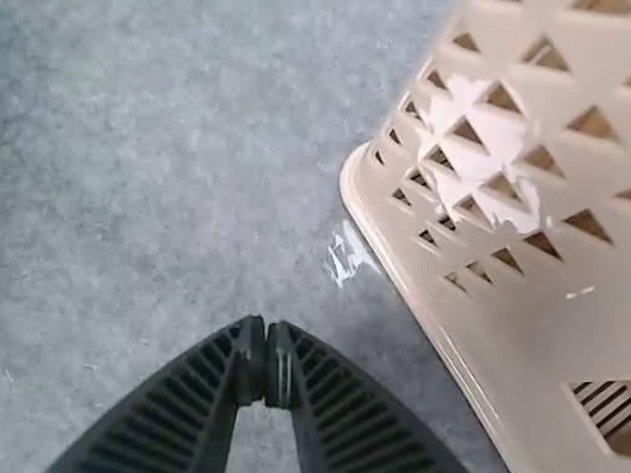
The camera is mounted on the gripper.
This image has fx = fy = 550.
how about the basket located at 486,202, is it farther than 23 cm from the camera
No
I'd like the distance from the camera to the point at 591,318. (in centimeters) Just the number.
12.3
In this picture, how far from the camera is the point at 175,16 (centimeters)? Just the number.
22.2
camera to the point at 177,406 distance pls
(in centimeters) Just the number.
9.8
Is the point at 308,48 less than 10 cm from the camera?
No
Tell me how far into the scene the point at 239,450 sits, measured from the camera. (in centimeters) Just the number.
18.0
